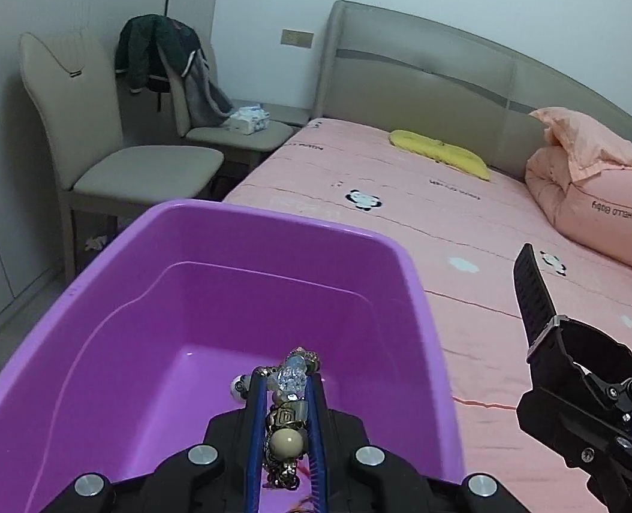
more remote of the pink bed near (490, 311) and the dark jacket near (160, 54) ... the dark jacket
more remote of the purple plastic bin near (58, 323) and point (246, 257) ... point (246, 257)
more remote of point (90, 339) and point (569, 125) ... point (569, 125)
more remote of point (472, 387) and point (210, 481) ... point (472, 387)
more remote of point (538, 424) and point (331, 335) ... point (331, 335)
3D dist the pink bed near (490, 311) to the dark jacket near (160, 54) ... 130 cm
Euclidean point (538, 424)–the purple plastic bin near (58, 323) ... 25 cm
